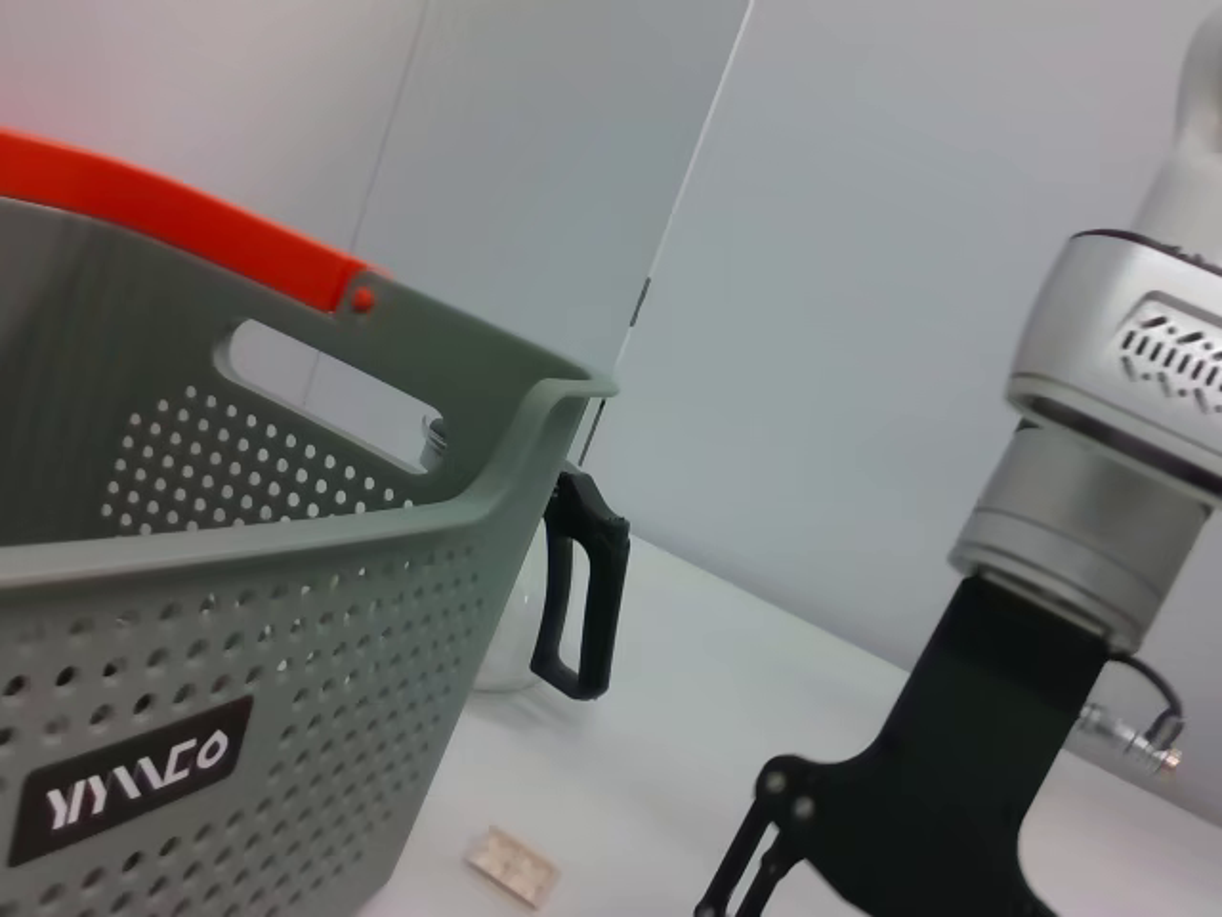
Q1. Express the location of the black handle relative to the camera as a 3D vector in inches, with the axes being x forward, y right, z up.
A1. (21.8, -0.4, -0.9)

